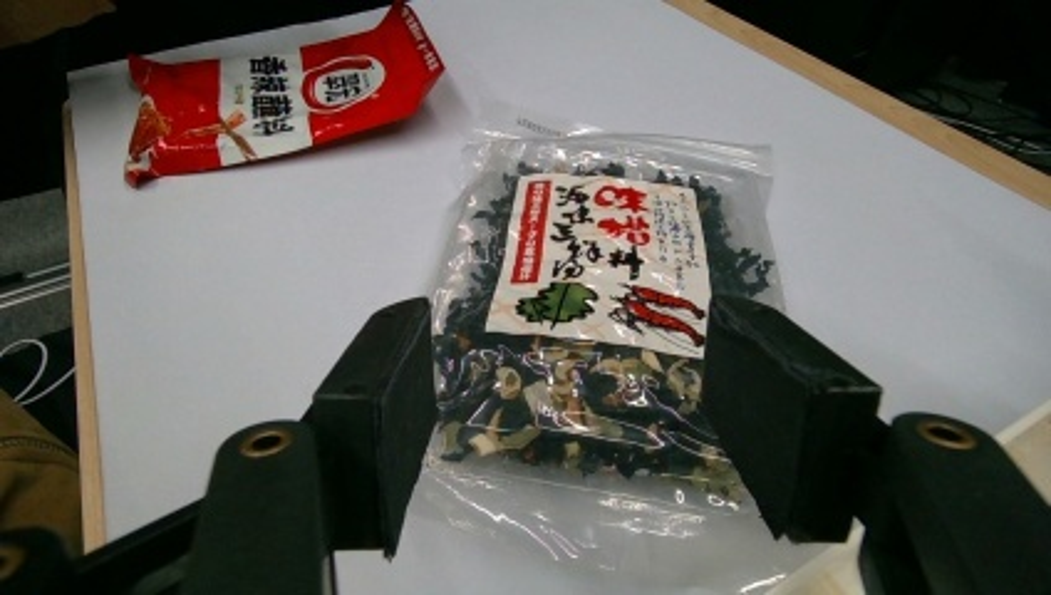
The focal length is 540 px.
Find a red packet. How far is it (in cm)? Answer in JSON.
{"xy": [231, 110], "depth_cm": 37.2}
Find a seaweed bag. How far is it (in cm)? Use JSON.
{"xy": [611, 229], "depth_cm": 27.6}
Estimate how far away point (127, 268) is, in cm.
29.1
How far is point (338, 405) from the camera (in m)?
0.069
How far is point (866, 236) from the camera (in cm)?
30.6
